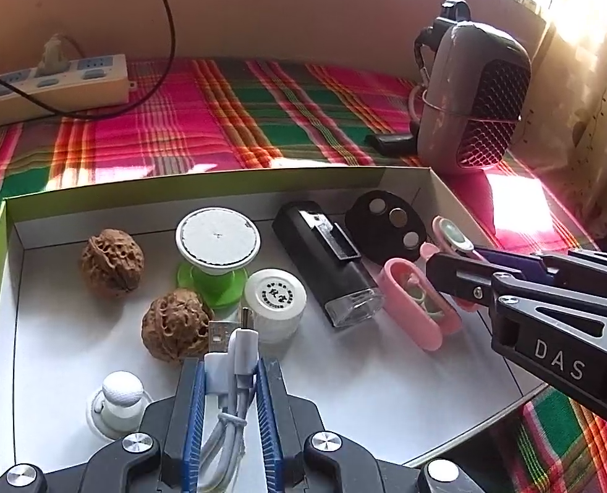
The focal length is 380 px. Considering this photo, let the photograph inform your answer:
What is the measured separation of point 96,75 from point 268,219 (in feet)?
0.675

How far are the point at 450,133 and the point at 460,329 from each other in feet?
0.508

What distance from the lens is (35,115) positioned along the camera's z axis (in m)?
0.244

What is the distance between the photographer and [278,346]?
0.158m

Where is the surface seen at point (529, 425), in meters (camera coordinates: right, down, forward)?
(0.126, 0.089, 0.161)

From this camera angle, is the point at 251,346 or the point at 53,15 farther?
the point at 53,15

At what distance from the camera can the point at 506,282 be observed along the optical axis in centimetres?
13.4

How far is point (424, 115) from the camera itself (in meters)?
0.283

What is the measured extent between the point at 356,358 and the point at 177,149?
18.1 centimetres

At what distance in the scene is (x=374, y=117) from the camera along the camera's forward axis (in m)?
0.366

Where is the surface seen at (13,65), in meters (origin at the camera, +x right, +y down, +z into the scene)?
(-0.304, -0.212, 0.295)

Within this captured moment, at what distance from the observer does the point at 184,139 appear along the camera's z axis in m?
0.255

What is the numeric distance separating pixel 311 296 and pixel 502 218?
0.679 ft

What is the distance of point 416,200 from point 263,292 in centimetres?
13.9

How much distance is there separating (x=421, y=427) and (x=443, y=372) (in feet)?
0.106

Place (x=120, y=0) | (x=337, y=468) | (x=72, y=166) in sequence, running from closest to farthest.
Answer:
(x=337, y=468), (x=72, y=166), (x=120, y=0)

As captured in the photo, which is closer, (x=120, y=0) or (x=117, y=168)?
(x=117, y=168)

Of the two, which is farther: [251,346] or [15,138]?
[15,138]

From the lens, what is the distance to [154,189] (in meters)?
0.165

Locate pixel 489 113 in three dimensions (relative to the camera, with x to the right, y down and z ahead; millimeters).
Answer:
(152, -105, 265)

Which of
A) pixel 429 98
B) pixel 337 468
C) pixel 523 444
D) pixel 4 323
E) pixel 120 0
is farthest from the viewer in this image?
pixel 120 0

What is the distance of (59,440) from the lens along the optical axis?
103 mm

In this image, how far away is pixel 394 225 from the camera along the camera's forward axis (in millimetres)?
199
